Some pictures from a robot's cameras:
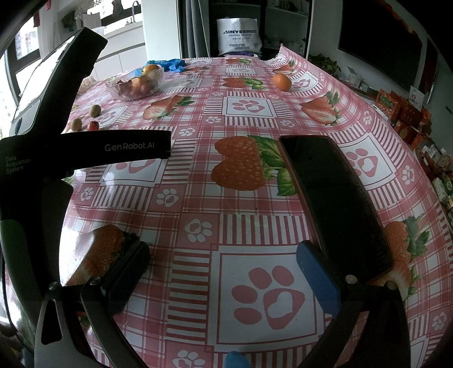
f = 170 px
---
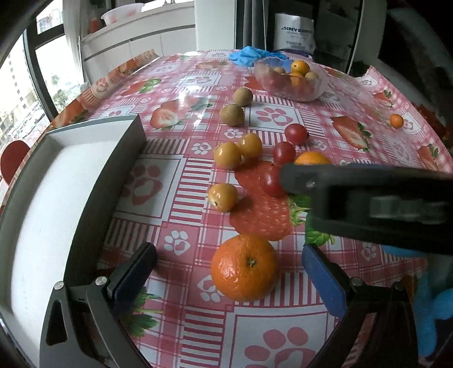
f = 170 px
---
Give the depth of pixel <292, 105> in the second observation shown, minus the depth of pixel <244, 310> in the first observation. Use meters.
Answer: 0.134
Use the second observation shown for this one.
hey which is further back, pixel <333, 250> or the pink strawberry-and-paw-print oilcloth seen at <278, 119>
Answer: pink strawberry-and-paw-print oilcloth seen at <278, 119>
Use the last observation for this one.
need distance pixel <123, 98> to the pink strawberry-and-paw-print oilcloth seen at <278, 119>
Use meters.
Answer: 0.287
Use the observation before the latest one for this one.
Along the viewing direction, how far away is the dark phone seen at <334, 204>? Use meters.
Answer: 0.122
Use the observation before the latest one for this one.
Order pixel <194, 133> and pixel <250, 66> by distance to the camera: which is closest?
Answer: pixel <194, 133>
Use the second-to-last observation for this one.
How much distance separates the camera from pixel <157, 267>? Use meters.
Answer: 0.105
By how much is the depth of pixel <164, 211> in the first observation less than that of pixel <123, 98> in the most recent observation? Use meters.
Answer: 0.125
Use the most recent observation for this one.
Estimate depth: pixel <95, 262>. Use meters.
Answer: 0.099
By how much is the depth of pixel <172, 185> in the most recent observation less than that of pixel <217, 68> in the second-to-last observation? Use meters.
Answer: 0.250
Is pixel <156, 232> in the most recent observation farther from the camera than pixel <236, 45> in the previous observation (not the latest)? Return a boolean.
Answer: false
